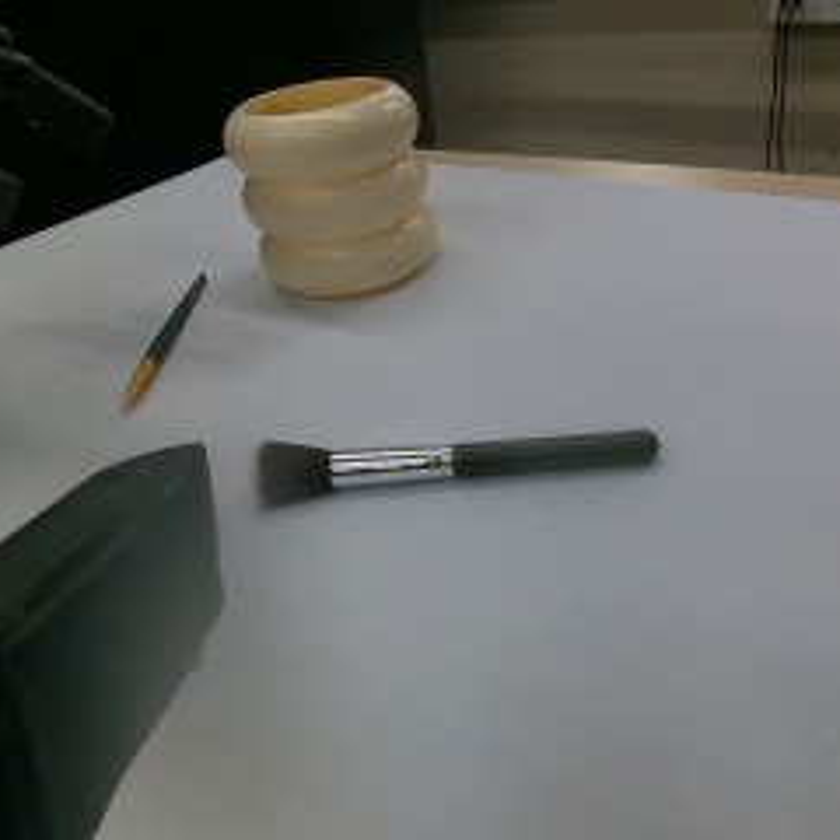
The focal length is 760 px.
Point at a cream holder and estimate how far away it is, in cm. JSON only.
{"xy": [316, 134], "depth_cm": 36.7}
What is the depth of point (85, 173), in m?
0.905
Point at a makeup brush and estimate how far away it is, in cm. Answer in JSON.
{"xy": [299, 470], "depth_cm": 28.1}
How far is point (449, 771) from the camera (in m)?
0.186
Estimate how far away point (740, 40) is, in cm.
140.0
